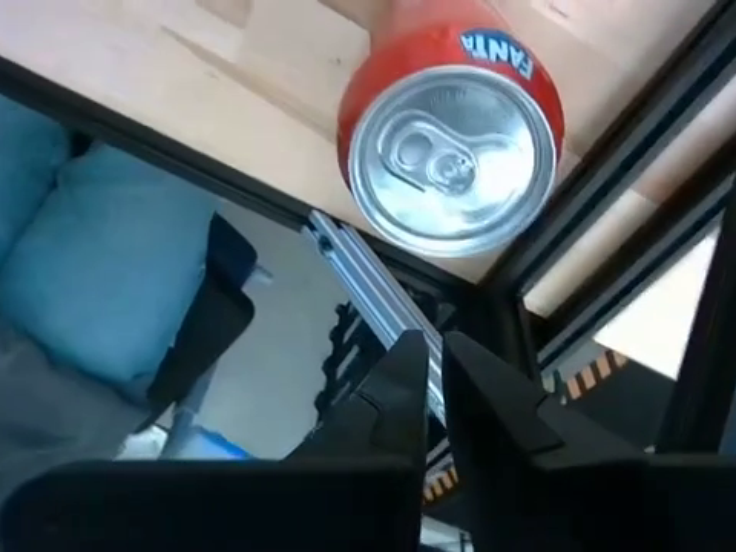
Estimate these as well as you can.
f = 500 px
Input: From the camera, how far is the spot at (318, 161)? A rough figure will do. Use a full sentence.
Output: In camera coordinates, the spot at (318, 161) has a depth of 27 centimeters.
Input: The spot at (330, 55) and the spot at (77, 267): which one is nearer to the camera? Use a full sentence.
Output: Of the spot at (330, 55) and the spot at (77, 267), the one in front from the camera's view is the spot at (330, 55).
Input: I'm checking: the spot at (574, 146) further than 53 centimeters from the camera? Write 1 for yes and 0 for no.
Output: 0
Input: Measured from the camera, is the spot at (78, 281) farther than the spot at (310, 169)? Write 1 for yes and 0 for no.
Output: 1
